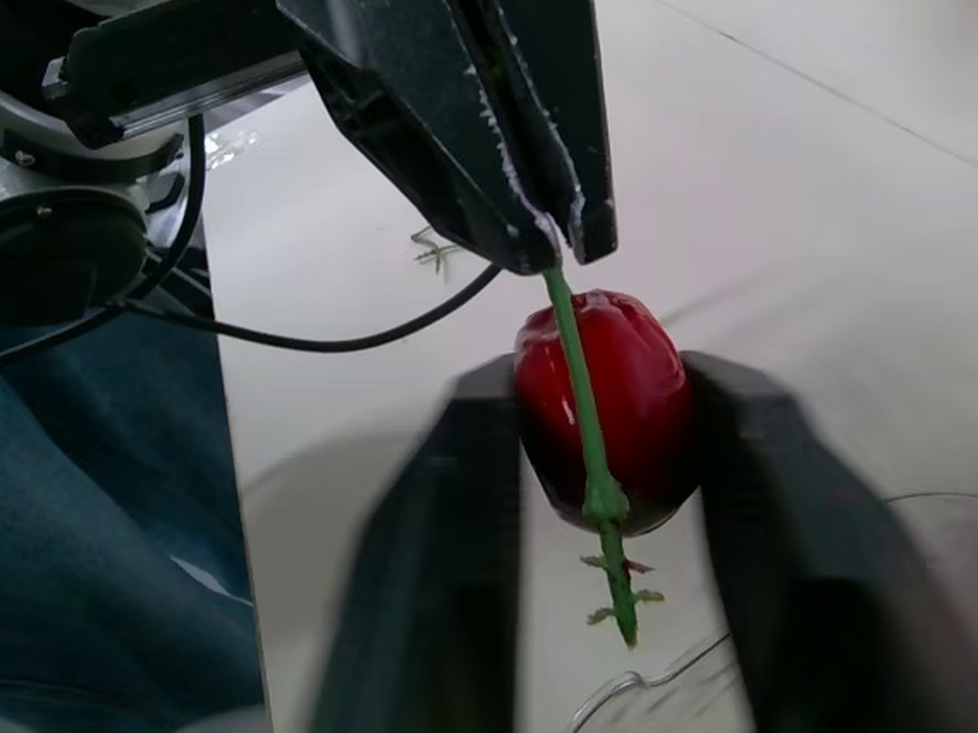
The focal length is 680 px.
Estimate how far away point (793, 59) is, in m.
0.417
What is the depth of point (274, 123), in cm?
57.9
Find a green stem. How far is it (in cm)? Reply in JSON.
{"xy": [604, 499], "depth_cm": 7.6}
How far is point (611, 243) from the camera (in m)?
0.077
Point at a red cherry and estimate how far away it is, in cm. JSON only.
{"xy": [638, 375], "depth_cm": 7.8}
